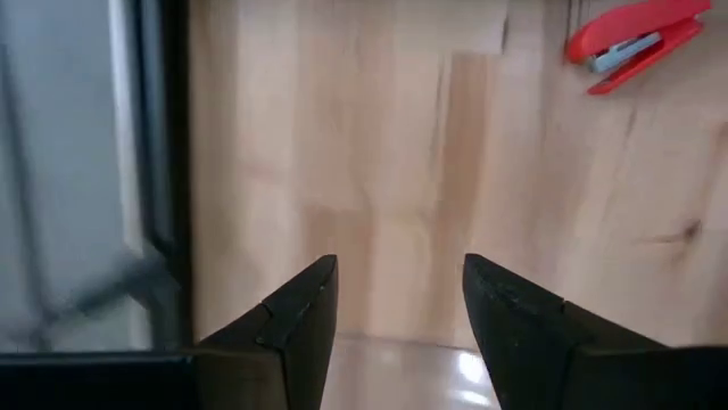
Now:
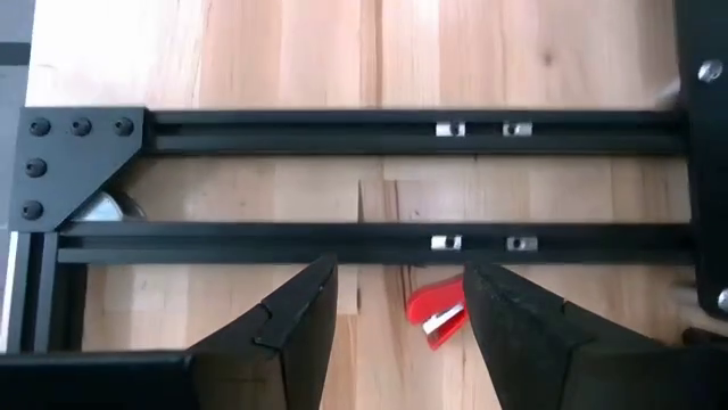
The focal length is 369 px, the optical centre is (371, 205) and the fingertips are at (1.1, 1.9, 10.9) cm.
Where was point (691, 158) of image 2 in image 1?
out of view
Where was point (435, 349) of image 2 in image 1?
[602, 94]
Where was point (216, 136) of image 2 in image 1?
out of view
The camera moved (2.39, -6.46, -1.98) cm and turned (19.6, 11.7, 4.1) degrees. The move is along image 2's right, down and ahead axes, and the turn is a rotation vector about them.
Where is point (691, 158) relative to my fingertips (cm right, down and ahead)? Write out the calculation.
In image 1: out of view, so can't triangulate
Depth by eye ≈ 17.2 cm
Right of the camera ≈ 15.1 cm
Down from the camera ≈ -2.2 cm
From the fingertips = (right, down, depth) - fingertips = (15.1, -2.2, 17.2) - (1.1, 1.9, 10.9) = (14.0, -4.1, 6.3) cm
If I closed now, would that point be between the fingertips? no
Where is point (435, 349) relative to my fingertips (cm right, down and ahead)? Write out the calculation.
In image 1: (602, 94)
Lens distortion: small
Corrected for the turn = (602, 94) rotated by (-19.6, -11.7, -4.1) degrees = (497, 216)
Disparity in y = 216 - 349 = -133 px
Pixels from centre = 216 - 205 = 11 px
Depth = (focal length × move down - pixels from centre × move ahead) / disparity = (369 × (-6.46) - 11 × (-1.98)) / (-133) = (-2383.74 - (-21.78)) / (-133) = -2361.96 / (-133) = 17.8 cm
Right of the camera = (x - centre x) × depth / focal length = (435 - 371) × 17.8 / 369 = 3.1 cm
Down from the camera = (y - centre y) × depth / focal length = (349 - 205) × 17.8 / 369 = 6.9 cm
From the fingertips = (right, down, depth) - fingertips = (3.1, 6.9, 17.8) - (1.1, 1.9, 10.9) = (2.0, 5.0, 6.9) cm
If I closed now, would that point be between the fingertips? no
